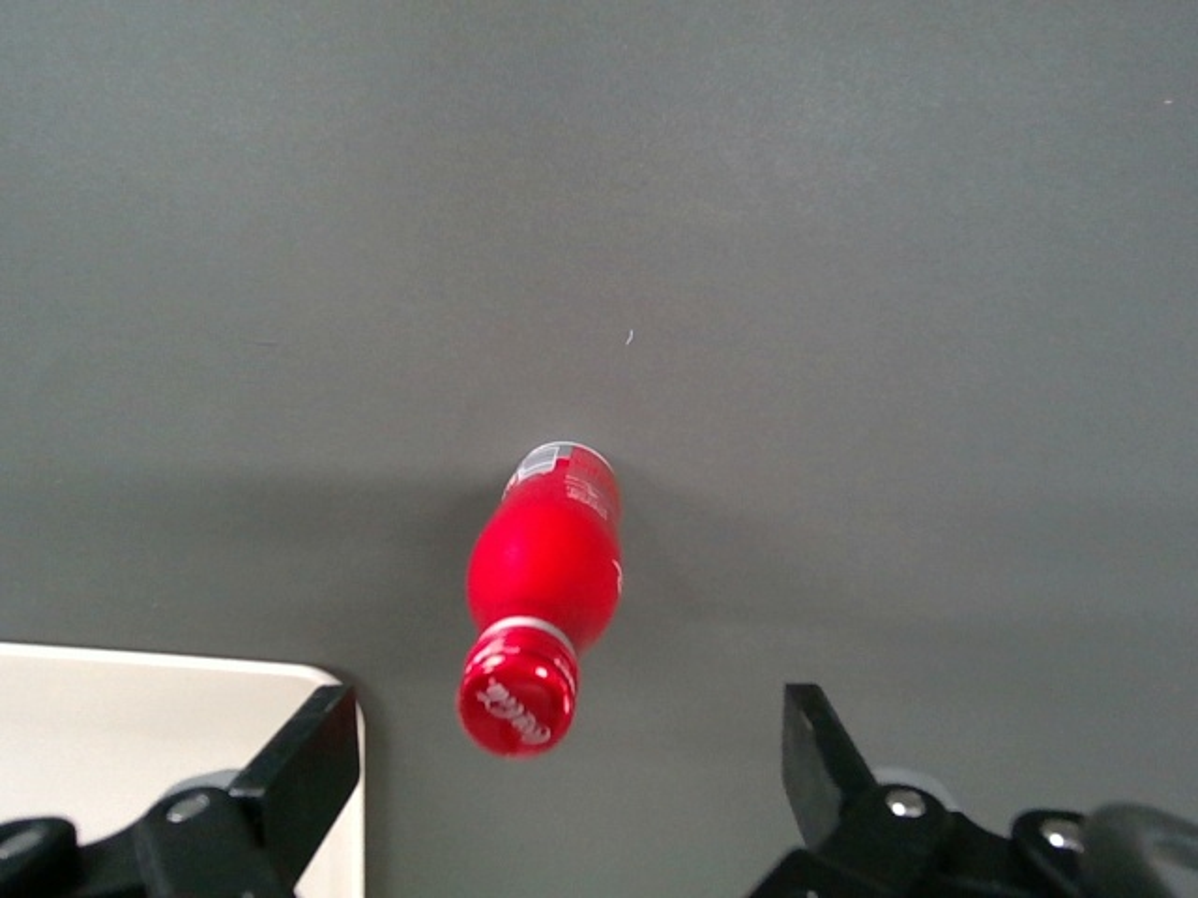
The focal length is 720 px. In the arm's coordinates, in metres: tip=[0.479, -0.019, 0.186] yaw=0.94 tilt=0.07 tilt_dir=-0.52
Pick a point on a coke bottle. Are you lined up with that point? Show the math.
Coke bottle: at (534, 599)
Spot straight below the gripper: (568, 642)
Gap right in the image ≈ -0.010 m
Gap up in the image ≈ 0.004 m
Image right, in the arm's axes = (cos(yaw), sin(yaw)) = (cos(0.94), sin(0.94)) = (0.590, 0.808)
Image up, in the arm's axes = (-sin(yaw), cos(yaw)) = (-0.808, 0.590)
Move = gap right × image right + gap up × image up = -0.010 × (0.590, 0.808) + 0.004 × (-0.808, 0.590) = (-0.009, -0.006) m
New position = tip + move = (0.479, -0.019) + (-0.009, -0.006) = (0.470, -0.025) m
Distance to move = √((-0.009)² + (-0.006)²) = 0.011 m
Lined up (within 0.02 m)? 0.011 < 0.02, so yes
